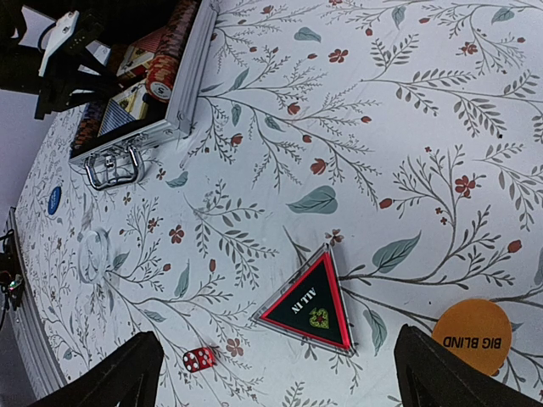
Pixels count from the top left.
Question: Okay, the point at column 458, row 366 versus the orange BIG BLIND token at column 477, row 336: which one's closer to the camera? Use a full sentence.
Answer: Between the orange BIG BLIND token at column 477, row 336 and the point at column 458, row 366, the nearer to the camera turns out to be the point at column 458, row 366.

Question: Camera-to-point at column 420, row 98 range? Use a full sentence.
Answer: The estimated depth of the point at column 420, row 98 from the camera is 6.8 inches.

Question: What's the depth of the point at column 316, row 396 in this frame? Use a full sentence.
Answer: The point at column 316, row 396 is at a depth of 5.9 inches.

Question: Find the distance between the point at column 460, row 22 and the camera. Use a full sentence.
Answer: The estimated depth of the point at column 460, row 22 from the camera is 6.7 inches.

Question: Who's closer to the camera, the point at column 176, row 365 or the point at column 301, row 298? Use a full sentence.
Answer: Comparing how far the point at column 176, row 365 and the point at column 301, row 298 are from the camera, the nearer is the point at column 301, row 298.

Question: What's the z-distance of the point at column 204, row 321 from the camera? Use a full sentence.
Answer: Looking through the camera, the point at column 204, row 321 is about 7.8 inches away.

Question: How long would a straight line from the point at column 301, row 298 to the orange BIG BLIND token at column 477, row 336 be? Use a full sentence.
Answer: The distance from the point at column 301, row 298 to the orange BIG BLIND token at column 477, row 336 is 4.2 inches.

